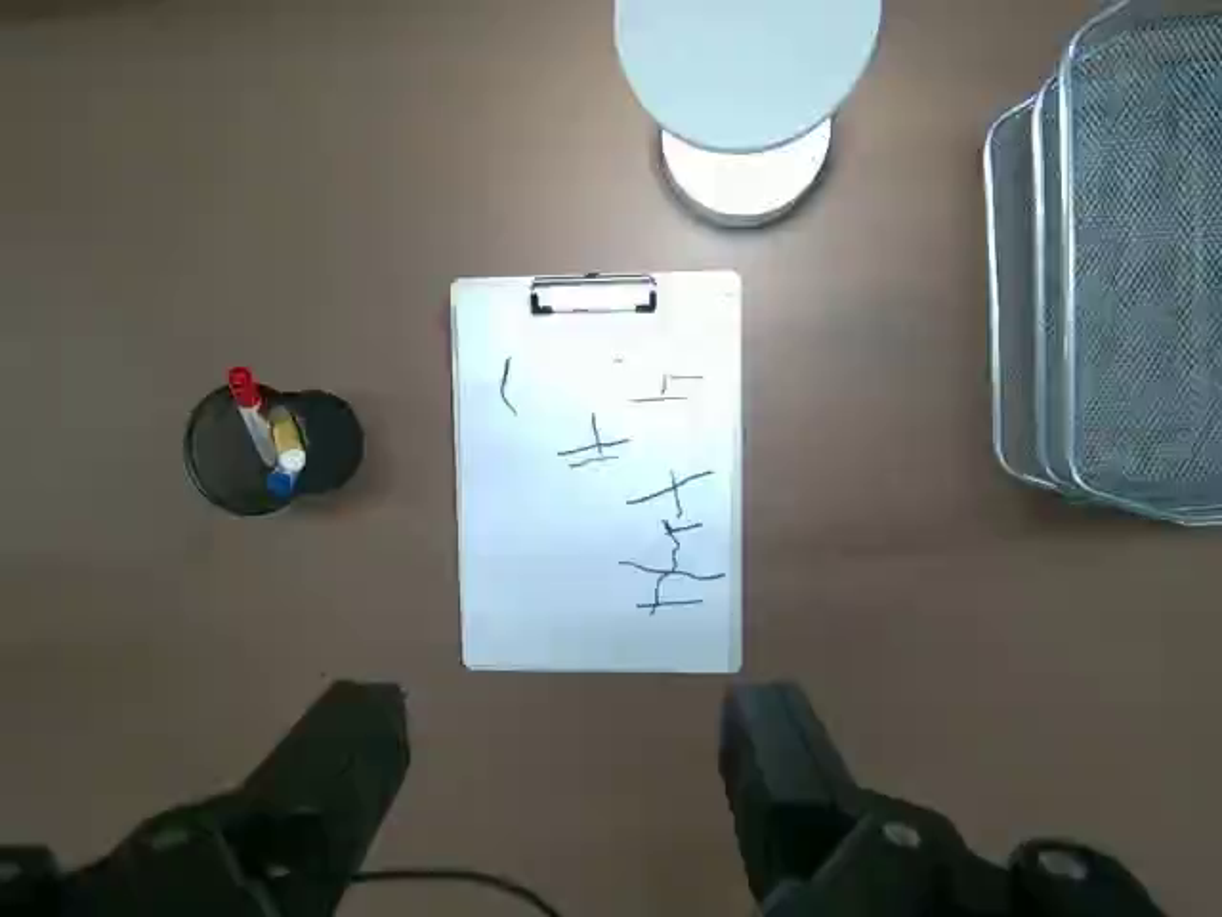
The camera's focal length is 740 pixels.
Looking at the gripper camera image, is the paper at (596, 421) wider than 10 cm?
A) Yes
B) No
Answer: A)
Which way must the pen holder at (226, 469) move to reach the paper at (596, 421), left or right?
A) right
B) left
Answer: A)
